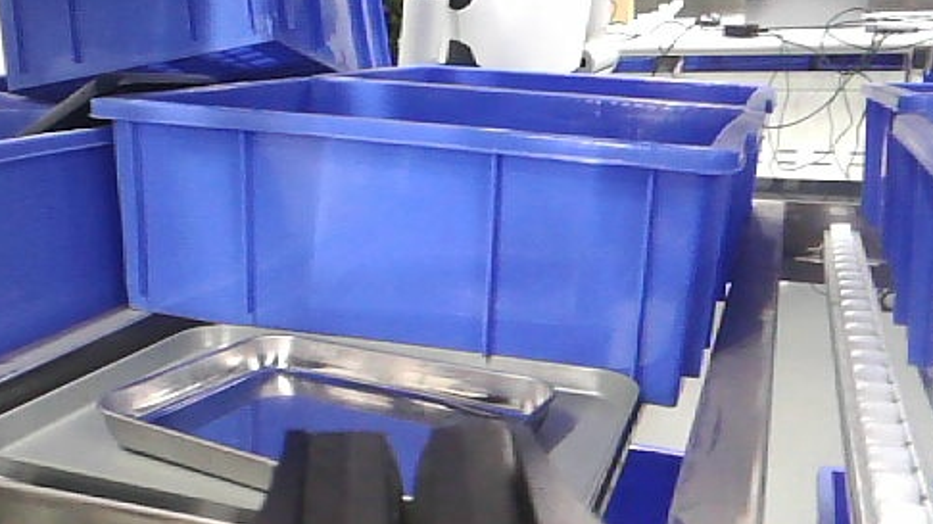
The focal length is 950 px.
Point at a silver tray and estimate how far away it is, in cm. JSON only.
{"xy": [215, 415], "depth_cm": 61.1}
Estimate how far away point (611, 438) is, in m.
0.561
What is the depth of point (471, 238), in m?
0.643
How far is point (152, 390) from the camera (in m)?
0.613
